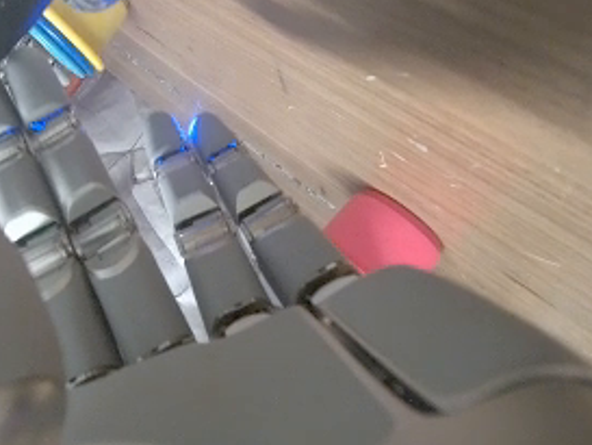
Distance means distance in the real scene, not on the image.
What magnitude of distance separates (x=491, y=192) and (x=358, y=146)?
7.0 centimetres

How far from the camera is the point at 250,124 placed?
0.37 meters

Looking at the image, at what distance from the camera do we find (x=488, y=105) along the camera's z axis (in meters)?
0.15

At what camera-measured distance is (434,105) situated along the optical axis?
0.566 ft

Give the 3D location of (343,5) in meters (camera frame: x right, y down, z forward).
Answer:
(0.012, -0.060, 0.156)

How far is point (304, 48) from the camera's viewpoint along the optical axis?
7.88 inches

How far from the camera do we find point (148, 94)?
0.67 meters

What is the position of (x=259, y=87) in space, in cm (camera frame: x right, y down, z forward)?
(-2.3, -7.1, 28.3)

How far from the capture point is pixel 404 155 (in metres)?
0.23

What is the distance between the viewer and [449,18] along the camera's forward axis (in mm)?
132

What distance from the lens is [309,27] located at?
0.597 ft

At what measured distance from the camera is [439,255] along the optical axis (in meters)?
0.30

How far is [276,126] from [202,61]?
2.47 inches

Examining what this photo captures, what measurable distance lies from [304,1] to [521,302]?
0.19 m

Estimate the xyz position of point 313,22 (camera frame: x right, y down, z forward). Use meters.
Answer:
(0.004, -0.064, 0.177)
